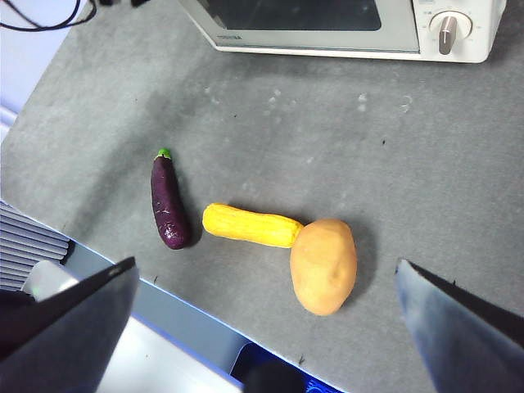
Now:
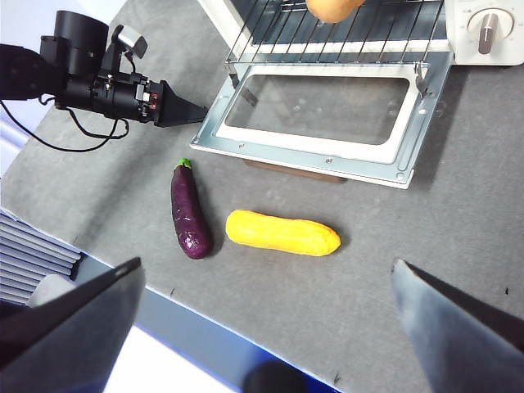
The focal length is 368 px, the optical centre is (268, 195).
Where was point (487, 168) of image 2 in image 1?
[445, 165]
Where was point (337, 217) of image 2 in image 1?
[306, 211]
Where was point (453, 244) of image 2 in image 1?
[410, 238]
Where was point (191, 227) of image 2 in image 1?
[171, 219]
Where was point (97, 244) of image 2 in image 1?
[84, 232]
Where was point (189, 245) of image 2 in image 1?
[169, 237]
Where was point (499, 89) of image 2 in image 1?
[463, 85]
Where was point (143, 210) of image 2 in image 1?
[126, 200]
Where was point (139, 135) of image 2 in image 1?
[120, 122]
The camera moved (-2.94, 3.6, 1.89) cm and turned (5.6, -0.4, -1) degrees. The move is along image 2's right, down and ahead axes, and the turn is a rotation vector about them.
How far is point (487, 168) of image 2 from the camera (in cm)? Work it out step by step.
Same point in image 1: (445, 165)
Lens distortion: small
Without the rotation = (445, 165) rotated by (-5.6, 0.4, 1) degrees = (448, 204)
Parallax in x = 448 - 487 = -39 px
Pixels from centre = 448 - 268 = 180 px
Depth = (focal length · move right - pixels from centre · move ahead) / parallax = (368 · (-2.94) - 180 · 1.89) / (-39) = (-1081.92 - 340.2) / (-39) = -1422.12 / (-39) = 36.5 cm
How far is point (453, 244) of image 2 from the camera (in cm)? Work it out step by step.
Same point in image 1: (410, 238)
Lens distortion: small
Without the rotation = (410, 238) rotated by (-5.6, 0.4, 1) degrees = (414, 278)
Parallax in x = 414 - 453 = -39 px
Pixels from centre = 414 - 268 = 146 px
Depth = (focal length · move right - pixels from centre · move ahead) / parallax = (368 · (-2.94) - 146 · 1.89) / (-39) = (-1081.92 - 275.94) / (-39) = -1357.86 / (-39) = 34.8 cm
